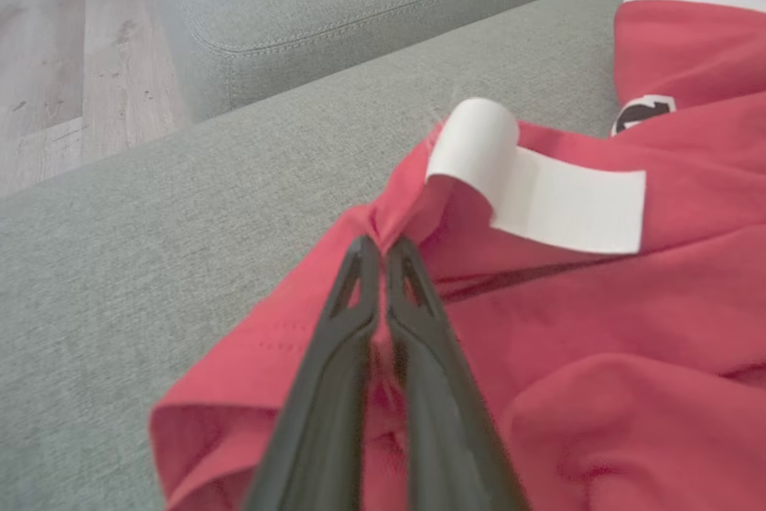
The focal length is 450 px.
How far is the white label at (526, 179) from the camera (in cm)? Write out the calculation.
Real size ≈ 5.5 cm
Edges: (438, 138), (641, 233)
Size in pixels = √((641 − 438)² + (233 − 138)²) = 224 px
Distance = focal length × real size ÷ size in pixels = 450 × 5.5 ÷ 224 = 11.0 cm
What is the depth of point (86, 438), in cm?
13.5
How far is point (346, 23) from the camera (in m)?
0.408
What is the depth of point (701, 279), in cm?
10.3
